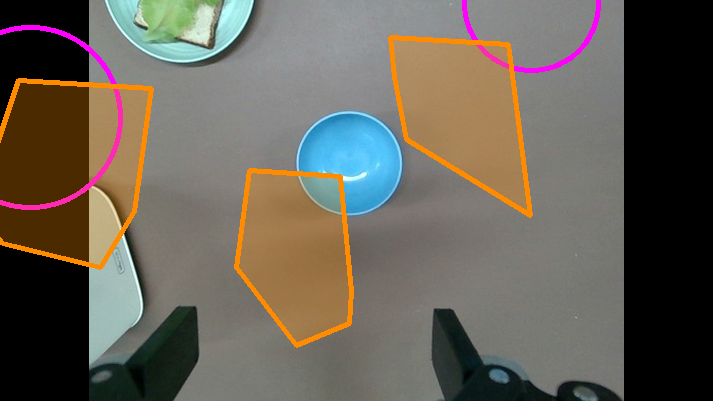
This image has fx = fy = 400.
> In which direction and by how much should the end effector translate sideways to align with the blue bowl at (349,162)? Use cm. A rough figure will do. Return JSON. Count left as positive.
{"left_cm": -2}
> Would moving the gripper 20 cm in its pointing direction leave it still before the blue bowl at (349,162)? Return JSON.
{"result": true}
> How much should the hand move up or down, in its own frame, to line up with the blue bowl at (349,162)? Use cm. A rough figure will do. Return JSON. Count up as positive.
{"up_cm": 3}
